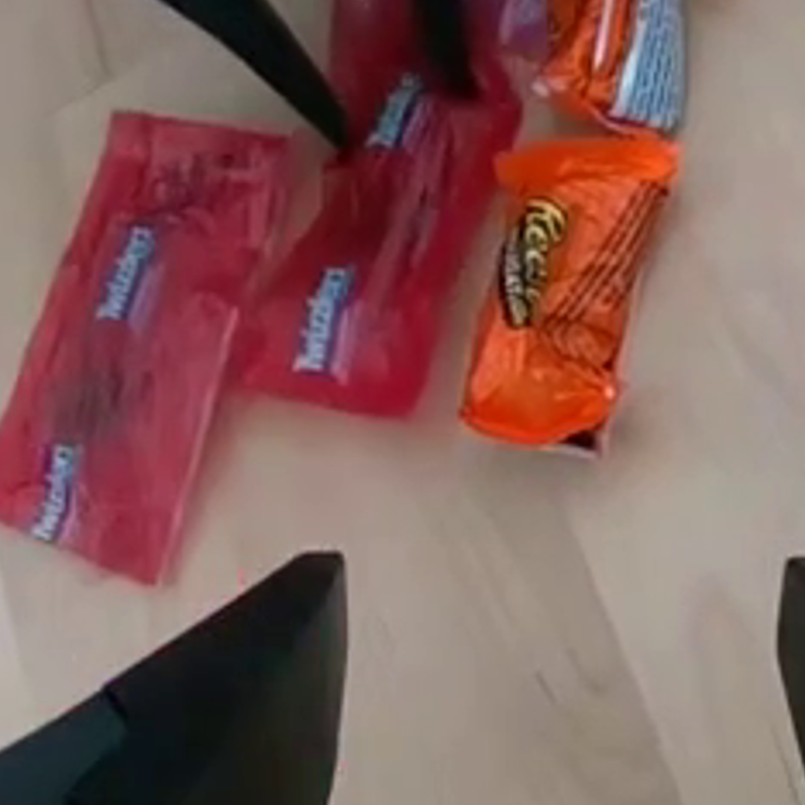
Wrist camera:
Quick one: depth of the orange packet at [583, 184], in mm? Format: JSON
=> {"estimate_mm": 235}
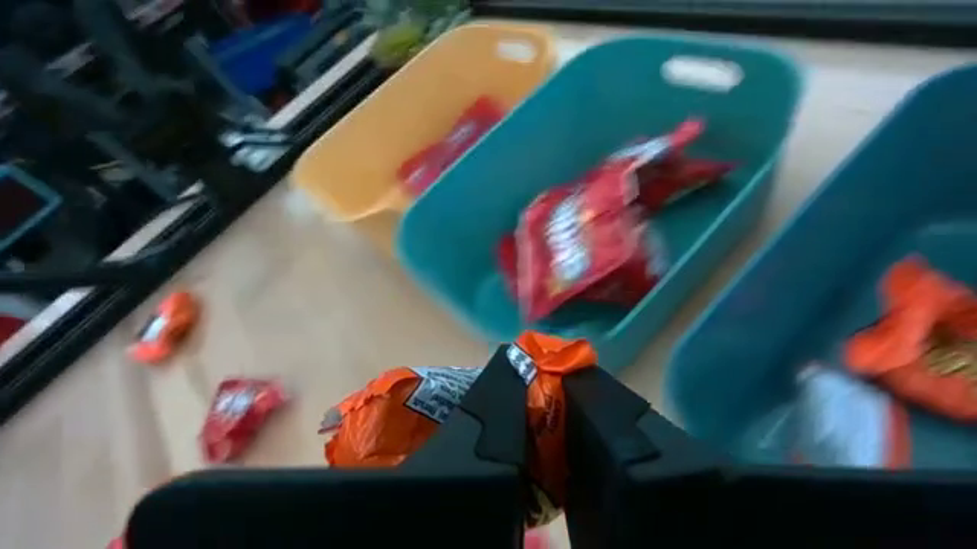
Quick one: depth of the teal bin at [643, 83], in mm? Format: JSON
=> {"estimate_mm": 314}
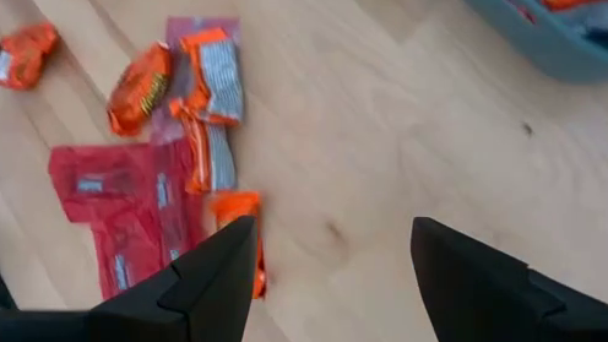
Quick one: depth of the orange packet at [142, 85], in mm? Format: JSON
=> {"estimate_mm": 297}
